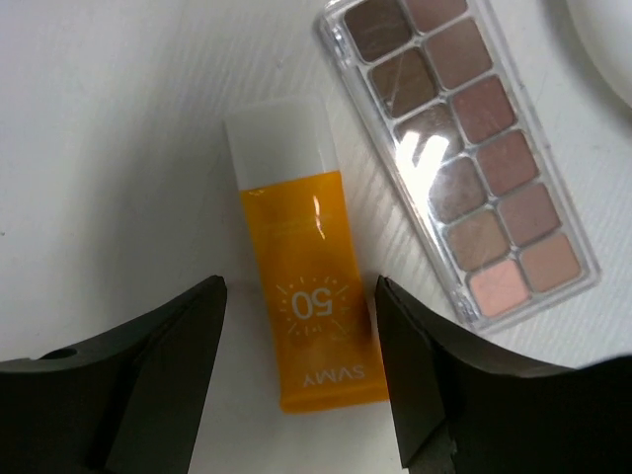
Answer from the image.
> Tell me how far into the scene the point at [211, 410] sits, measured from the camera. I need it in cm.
approximately 15.8 cm
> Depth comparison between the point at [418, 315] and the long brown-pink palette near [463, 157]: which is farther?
the long brown-pink palette near [463, 157]
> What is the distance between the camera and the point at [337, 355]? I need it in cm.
approximately 13.6 cm
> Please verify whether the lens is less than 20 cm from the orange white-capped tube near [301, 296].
yes
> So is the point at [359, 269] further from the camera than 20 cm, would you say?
no
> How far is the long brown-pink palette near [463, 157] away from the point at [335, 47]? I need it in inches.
approximately 2.3 in
